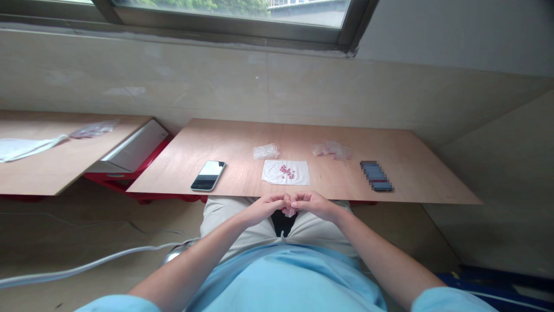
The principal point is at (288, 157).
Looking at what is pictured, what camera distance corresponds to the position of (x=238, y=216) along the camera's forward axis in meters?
0.304

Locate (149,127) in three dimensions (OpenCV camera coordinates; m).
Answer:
(-0.688, -0.199, 0.696)

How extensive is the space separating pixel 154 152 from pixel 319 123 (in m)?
0.897

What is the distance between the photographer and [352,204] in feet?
3.472

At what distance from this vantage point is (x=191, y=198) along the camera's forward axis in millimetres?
973

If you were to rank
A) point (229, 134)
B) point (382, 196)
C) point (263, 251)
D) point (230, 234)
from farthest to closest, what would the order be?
1. point (229, 134)
2. point (382, 196)
3. point (263, 251)
4. point (230, 234)

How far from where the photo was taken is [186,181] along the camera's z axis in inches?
18.78

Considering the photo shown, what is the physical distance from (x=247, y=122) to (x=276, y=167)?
1.312 ft

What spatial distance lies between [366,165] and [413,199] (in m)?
0.214

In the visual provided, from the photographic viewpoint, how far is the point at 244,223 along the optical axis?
0.308 m

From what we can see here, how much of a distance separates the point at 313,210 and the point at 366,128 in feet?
2.326

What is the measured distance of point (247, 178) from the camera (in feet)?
1.677

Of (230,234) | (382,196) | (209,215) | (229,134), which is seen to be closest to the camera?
(230,234)

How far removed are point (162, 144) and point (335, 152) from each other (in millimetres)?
924

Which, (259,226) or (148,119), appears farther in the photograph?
(148,119)

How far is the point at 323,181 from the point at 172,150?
627mm

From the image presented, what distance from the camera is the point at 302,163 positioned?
574 mm

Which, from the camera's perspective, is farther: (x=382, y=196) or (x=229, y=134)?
(x=229, y=134)

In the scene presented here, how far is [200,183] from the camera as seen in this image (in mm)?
474

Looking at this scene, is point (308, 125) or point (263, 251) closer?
point (263, 251)

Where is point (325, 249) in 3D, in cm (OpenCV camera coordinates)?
(9.8, 32.4, 37.8)

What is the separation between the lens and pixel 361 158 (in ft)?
2.033

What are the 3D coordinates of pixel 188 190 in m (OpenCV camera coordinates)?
(-0.324, 0.140, 0.454)
